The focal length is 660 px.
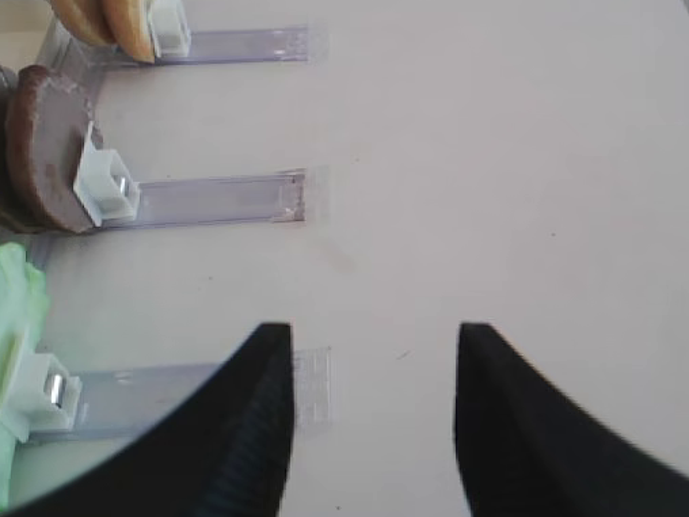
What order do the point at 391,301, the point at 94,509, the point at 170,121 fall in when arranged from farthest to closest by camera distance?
the point at 170,121 → the point at 391,301 → the point at 94,509

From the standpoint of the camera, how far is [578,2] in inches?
19.98

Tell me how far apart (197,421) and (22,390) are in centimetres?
25.6

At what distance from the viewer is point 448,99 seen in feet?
1.49

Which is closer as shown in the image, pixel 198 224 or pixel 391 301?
pixel 391 301

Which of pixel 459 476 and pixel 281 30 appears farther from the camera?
pixel 281 30

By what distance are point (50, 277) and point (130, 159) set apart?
9.2 centimetres

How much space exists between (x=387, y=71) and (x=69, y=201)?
0.764 ft

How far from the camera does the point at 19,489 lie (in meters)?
0.32

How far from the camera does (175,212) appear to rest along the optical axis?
0.41 m

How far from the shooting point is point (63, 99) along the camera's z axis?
35.6 cm

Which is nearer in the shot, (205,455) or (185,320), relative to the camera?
(205,455)

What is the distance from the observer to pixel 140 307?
0.38 metres

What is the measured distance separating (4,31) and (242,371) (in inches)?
20.39

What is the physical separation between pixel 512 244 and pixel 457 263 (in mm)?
35

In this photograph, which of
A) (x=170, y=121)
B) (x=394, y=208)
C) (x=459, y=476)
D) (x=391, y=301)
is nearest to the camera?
(x=459, y=476)

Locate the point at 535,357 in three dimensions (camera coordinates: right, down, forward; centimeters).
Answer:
(9.9, 5.2, 34.4)

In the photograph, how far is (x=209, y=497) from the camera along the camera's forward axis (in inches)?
2.68

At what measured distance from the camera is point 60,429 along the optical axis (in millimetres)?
334

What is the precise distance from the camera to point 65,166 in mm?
359

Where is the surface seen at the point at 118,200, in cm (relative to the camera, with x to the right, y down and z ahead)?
(-13.0, -3.4, 38.9)

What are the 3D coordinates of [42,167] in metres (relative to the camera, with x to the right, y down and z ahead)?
(-0.150, -0.045, 0.337)

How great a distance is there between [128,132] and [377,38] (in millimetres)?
193
